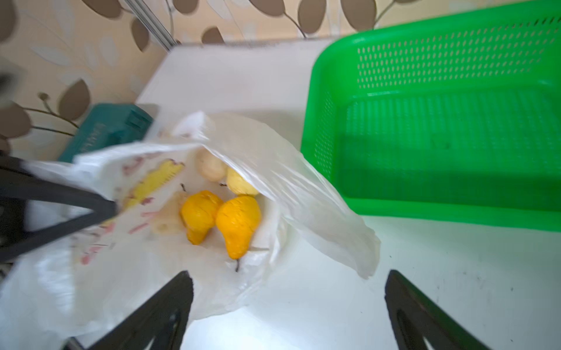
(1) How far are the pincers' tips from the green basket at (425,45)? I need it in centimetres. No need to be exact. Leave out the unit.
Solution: 37
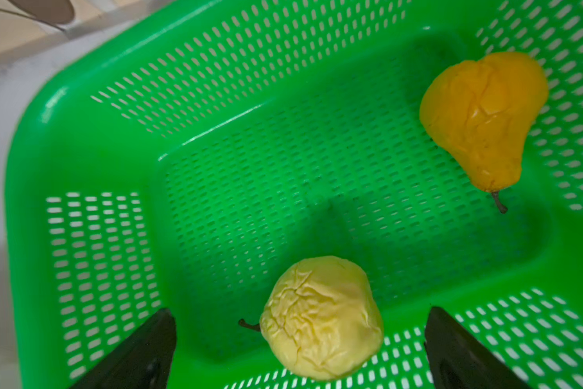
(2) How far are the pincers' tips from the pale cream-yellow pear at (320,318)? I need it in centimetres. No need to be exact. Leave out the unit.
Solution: 6
